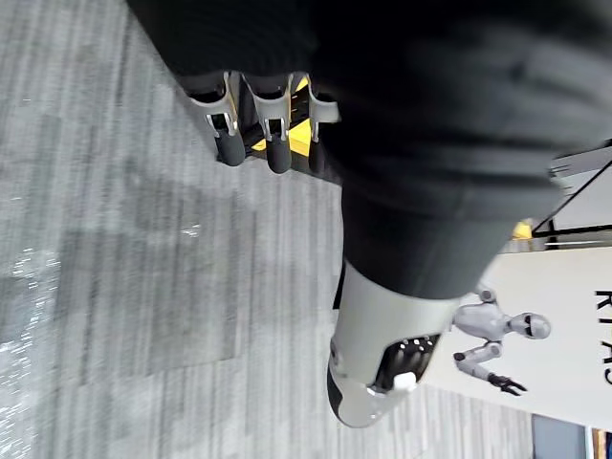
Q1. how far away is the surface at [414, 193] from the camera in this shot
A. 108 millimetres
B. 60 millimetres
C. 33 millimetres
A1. B.

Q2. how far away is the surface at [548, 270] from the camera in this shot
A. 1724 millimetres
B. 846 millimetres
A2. B.

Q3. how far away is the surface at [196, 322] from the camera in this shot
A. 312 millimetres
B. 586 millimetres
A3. B.

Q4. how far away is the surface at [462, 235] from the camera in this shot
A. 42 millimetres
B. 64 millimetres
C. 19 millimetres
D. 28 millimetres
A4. B.

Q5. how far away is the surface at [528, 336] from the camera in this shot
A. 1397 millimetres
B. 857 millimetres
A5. B.

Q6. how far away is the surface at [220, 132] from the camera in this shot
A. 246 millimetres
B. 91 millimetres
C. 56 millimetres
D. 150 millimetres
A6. D.

